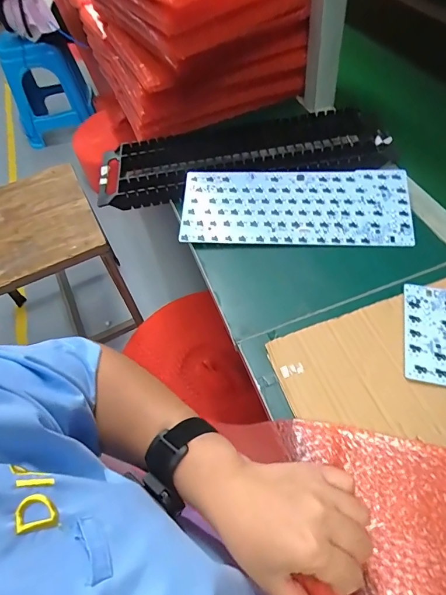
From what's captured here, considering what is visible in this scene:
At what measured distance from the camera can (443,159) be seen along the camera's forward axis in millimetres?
711

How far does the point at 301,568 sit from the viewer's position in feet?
0.902

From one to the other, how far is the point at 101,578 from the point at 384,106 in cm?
72.0

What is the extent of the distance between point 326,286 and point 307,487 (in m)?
0.251

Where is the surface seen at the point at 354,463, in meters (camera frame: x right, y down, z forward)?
(0.117, 0.148, 0.350)

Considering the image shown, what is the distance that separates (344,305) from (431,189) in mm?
431

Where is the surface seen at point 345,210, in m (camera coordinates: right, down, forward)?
(0.168, -0.120, 0.539)

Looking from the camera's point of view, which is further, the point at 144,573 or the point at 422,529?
the point at 422,529

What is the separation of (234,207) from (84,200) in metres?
0.698

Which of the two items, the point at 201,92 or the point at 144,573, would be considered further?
the point at 201,92

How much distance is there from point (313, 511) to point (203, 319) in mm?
828

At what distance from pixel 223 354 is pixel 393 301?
602 millimetres

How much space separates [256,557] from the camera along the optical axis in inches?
11.37

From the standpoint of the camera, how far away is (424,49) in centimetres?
59.8

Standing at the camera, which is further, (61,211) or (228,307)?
(61,211)

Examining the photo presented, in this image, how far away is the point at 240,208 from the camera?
1.833 ft

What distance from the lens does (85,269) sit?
1503 millimetres

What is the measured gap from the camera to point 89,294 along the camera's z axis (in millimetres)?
1548

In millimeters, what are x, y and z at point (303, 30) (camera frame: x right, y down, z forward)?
(133, -438, 646)

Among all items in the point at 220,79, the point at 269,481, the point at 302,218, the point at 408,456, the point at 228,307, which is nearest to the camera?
the point at 269,481

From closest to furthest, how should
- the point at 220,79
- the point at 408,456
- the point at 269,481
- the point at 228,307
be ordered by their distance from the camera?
the point at 269,481
the point at 408,456
the point at 228,307
the point at 220,79

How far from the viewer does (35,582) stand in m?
0.183

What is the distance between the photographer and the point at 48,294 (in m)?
1.501
